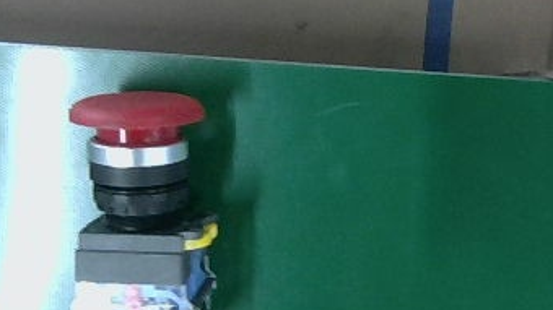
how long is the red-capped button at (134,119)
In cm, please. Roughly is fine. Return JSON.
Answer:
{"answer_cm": 4}
